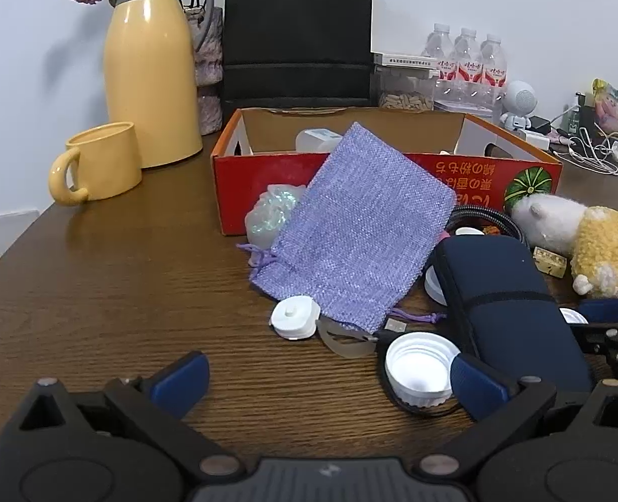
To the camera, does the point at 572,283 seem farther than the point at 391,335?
Yes

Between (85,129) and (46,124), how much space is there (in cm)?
11.6

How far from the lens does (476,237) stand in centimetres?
23.5

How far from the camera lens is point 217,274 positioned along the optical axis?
27.0cm

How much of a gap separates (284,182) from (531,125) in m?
0.71

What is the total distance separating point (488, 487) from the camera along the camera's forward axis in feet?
0.16

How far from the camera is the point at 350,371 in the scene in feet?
0.63

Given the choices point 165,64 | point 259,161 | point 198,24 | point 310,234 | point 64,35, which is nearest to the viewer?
point 310,234

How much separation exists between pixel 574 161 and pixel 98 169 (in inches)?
31.47

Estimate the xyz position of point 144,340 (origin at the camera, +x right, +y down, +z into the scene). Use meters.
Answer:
(-0.103, 0.054, 0.212)

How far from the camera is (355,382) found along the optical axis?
186 mm

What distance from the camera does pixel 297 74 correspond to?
59.4 centimetres

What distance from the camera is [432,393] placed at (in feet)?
0.53

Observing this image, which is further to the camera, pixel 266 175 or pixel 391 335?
pixel 266 175

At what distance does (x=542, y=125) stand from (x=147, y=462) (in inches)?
36.10

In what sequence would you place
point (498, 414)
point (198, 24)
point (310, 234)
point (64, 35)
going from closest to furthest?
point (498, 414), point (310, 234), point (198, 24), point (64, 35)

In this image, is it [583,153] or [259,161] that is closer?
[259,161]

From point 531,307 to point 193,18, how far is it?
2.065ft

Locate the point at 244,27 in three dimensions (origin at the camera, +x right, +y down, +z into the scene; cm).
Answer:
(-11.4, -38.2, 55.0)

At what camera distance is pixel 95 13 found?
574mm

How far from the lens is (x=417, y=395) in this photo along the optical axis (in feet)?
0.53

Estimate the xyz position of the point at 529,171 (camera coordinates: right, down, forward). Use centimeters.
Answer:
(20.6, -7.7, 30.2)

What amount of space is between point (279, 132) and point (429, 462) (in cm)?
47.8
